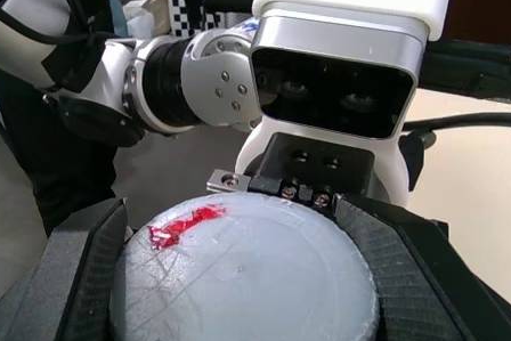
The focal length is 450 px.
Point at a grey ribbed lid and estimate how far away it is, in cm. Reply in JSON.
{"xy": [244, 319], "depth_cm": 7.2}
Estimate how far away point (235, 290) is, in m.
0.075
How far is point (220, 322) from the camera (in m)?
0.071
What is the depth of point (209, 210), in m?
0.091
